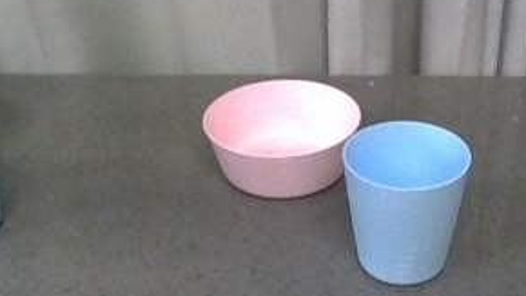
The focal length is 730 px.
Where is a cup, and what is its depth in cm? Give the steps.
Location: (407, 167)
Edge pixels: (407, 122), (407, 284)
Size in pixels = 284 − 122 = 162 px
Real size ≈ 10.4 cm
Depth = focal length × real size / size in pixels = 730 × 10.4 / 162 = 46.9 cm
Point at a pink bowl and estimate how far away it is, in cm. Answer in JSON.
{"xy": [278, 133], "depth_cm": 61.0}
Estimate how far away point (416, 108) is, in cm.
66.7
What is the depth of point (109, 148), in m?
0.606
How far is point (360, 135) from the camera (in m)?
0.460
